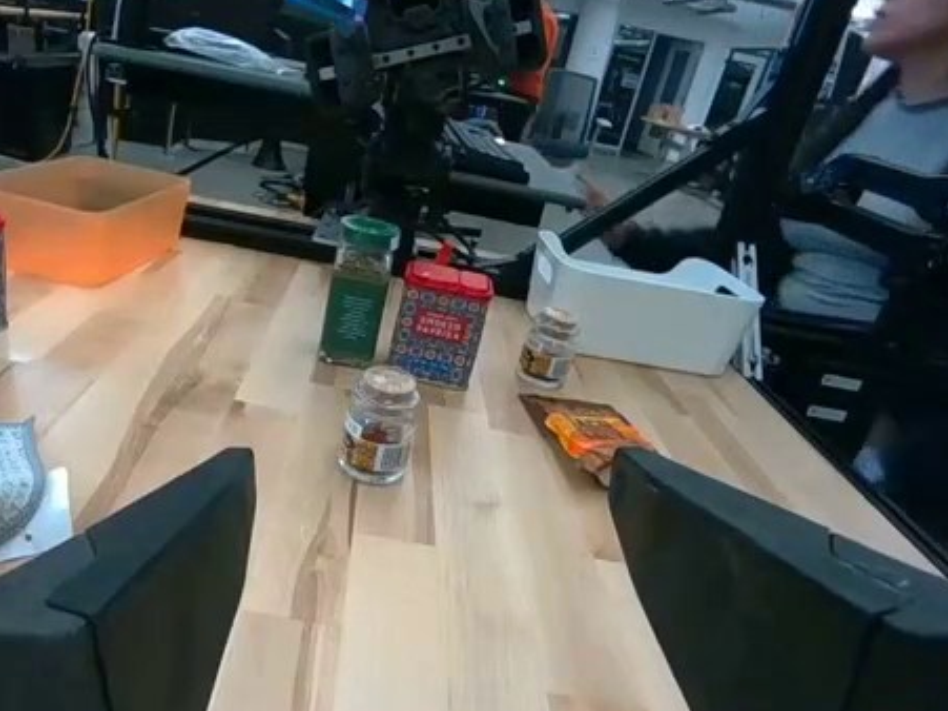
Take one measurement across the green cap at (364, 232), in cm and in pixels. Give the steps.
Actual size: about 4.0 cm
Opposite edges: (343, 232), (398, 232)
Apparent size = 398 - 343 = 55 px
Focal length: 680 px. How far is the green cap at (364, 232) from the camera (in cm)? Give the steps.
Distance from the camera = focal length * actual size / apparent size = 680 * 4.0 / 55 = 49.5 cm
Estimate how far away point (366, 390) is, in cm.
38.3
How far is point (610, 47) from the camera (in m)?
3.711
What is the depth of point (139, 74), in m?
1.088
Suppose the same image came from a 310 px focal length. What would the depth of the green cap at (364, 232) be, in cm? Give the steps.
Distance from the camera = focal length * actual size / apparent size = 310 * 4.0 / 55 = 22.5 cm
